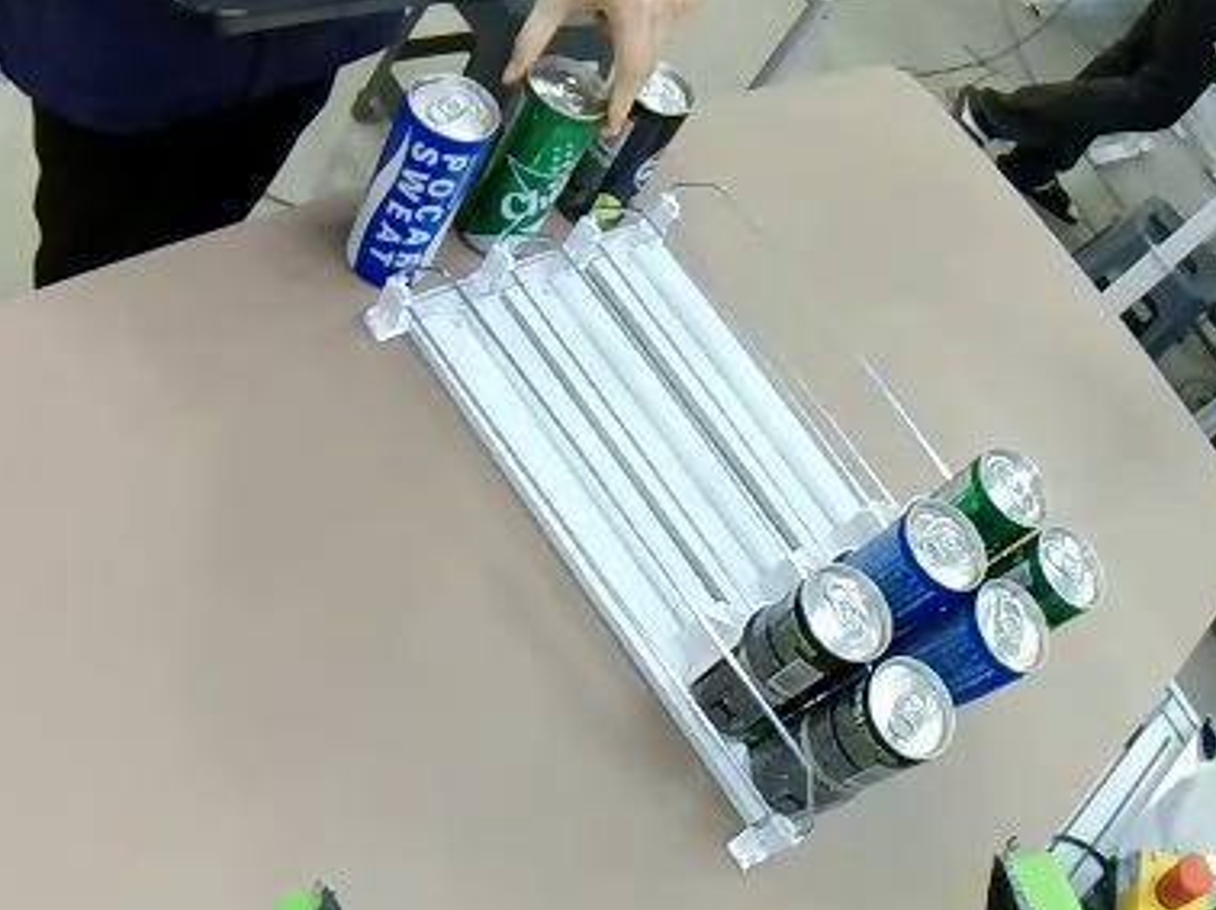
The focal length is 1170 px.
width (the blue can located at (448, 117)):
5.0 centimeters
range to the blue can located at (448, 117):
57.9 centimeters
